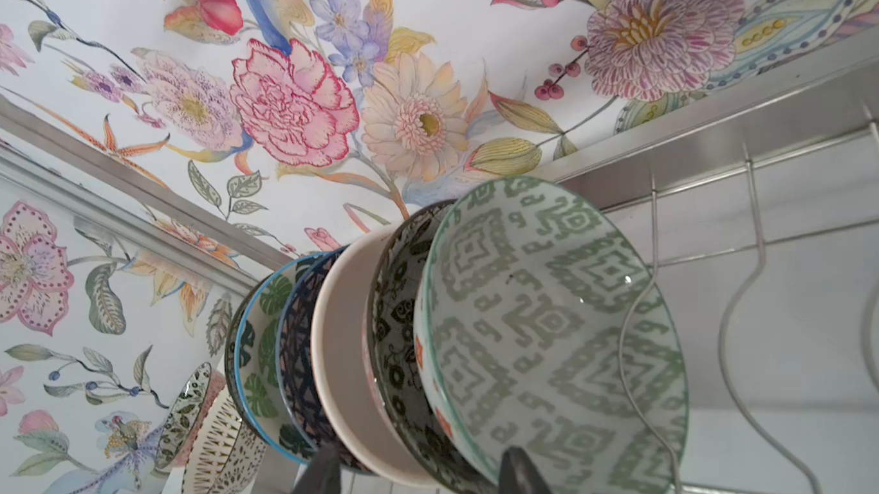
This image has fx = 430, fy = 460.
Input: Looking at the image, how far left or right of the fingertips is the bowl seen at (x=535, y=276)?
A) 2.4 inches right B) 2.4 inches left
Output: A) 2.4 inches right
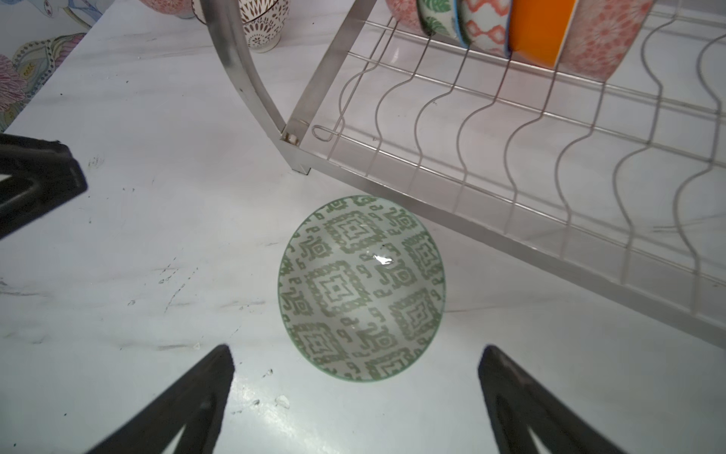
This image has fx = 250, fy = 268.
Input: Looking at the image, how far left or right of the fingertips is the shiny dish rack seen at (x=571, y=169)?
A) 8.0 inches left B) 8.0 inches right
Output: B) 8.0 inches right
